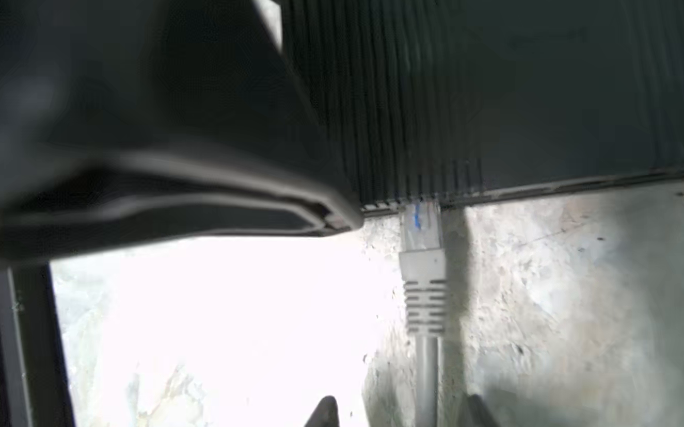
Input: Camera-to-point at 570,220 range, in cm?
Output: Somewhere near 9.6 centimeters.
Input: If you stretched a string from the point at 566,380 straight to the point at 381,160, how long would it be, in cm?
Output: About 8.0 centimeters apart.
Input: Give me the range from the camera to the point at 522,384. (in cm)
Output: Its depth is about 9.6 centimeters.
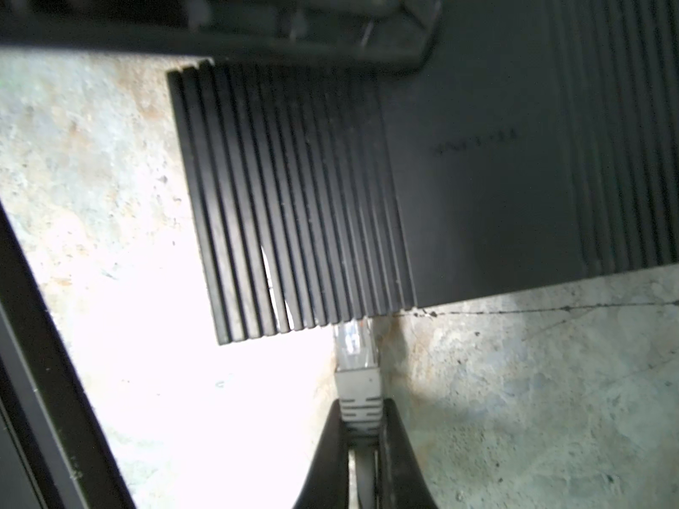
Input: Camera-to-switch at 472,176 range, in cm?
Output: Somewhere near 6.6 centimeters.
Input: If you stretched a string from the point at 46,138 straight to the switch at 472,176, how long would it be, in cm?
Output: About 14.7 centimeters apart.
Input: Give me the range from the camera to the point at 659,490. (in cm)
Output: Its depth is about 8.4 centimeters.
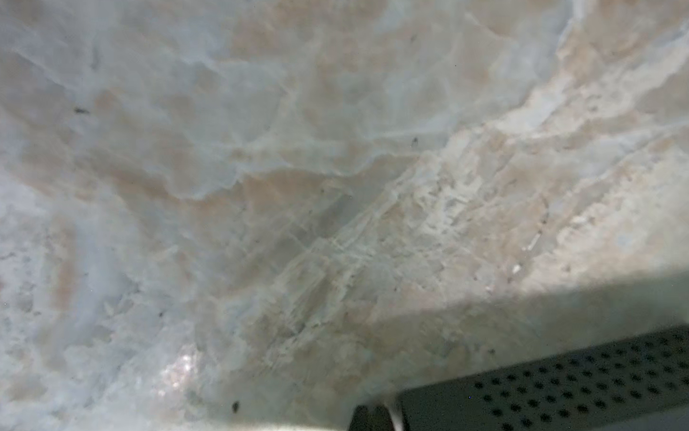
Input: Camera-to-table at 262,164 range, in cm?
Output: Somewhere near 7.9 centimeters.
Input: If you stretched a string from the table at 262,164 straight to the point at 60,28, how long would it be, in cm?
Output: About 4.6 centimeters apart.
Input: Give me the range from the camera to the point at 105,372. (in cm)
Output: Its depth is about 8.5 centimeters.
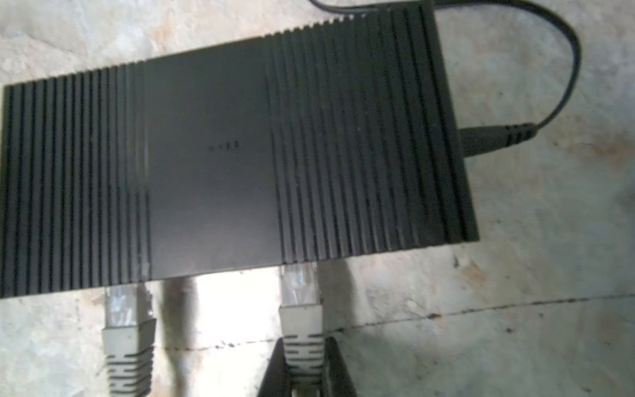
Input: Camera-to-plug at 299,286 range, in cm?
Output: Somewhere near 8.2 centimeters.
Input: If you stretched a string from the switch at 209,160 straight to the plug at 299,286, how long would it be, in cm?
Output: About 4.7 centimeters apart.
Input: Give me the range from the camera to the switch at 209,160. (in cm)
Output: Its depth is about 8.6 centimeters.
